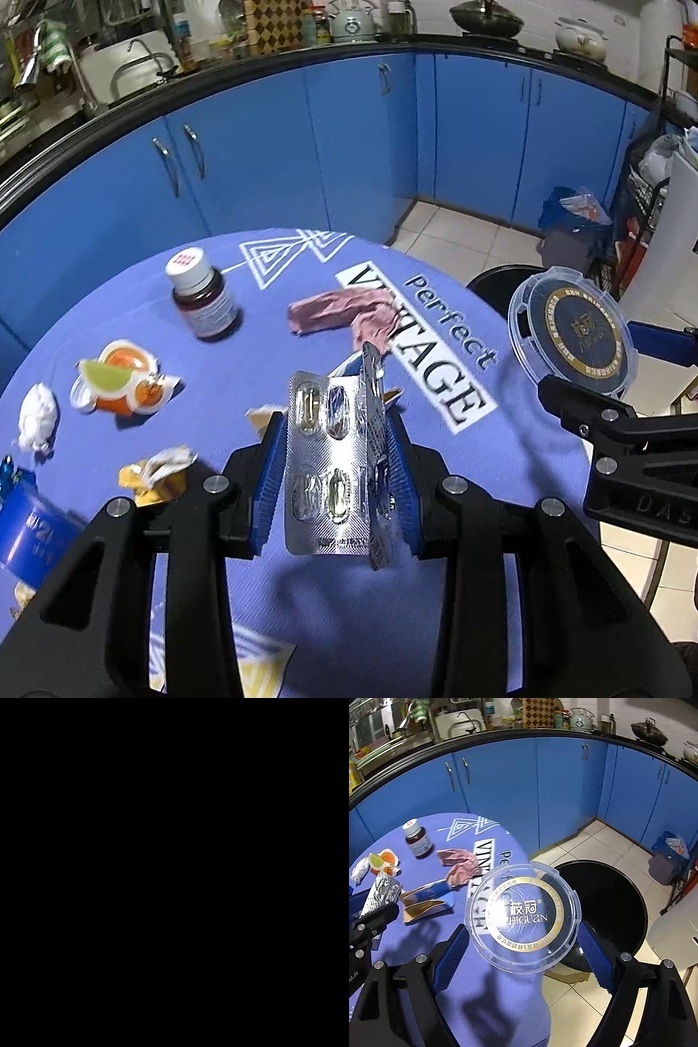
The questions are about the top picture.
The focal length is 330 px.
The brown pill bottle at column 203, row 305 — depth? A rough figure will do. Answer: ~0.22m
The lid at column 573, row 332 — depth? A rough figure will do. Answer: ~0.14m
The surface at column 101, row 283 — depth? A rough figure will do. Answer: ~0.38m
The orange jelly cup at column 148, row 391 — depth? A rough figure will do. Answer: ~0.20m
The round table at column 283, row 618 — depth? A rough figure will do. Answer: ~0.13m
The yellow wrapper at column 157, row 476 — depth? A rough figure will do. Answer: ~0.14m
